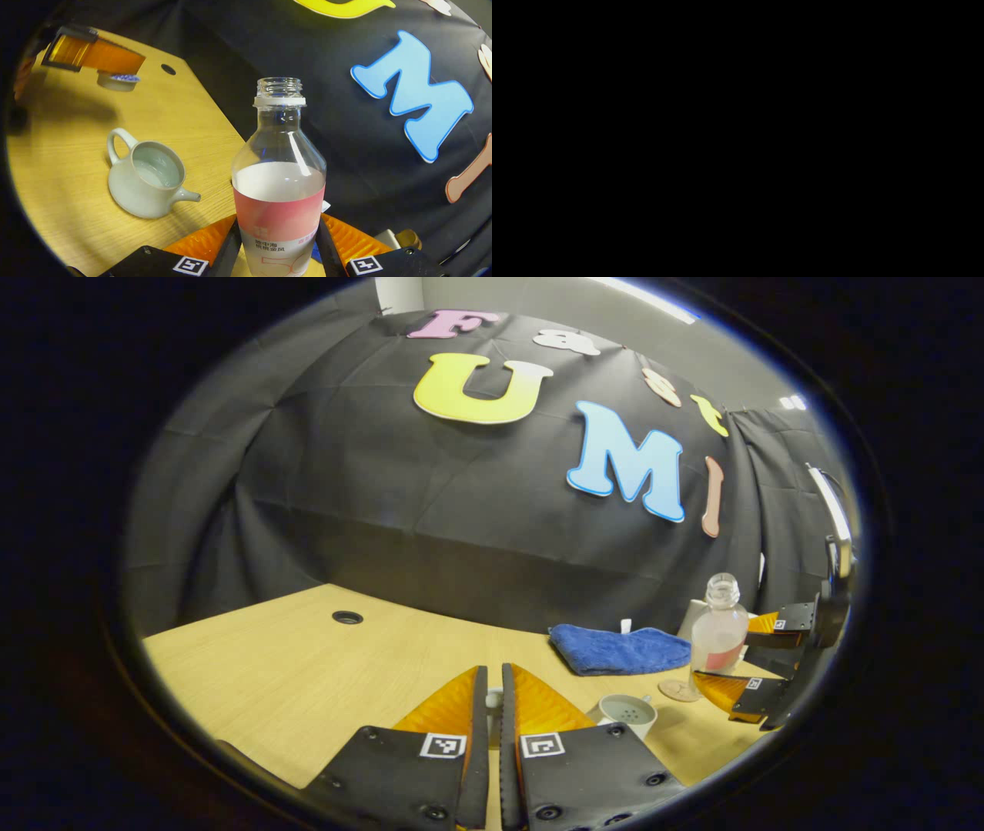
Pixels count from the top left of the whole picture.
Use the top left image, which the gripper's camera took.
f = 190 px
distance camera to pixel (237, 71) - 50.8 cm.
pixel (269, 110) camera distance - 9.4 cm.
pixel (316, 181) distance from viewpoint - 8.5 cm.
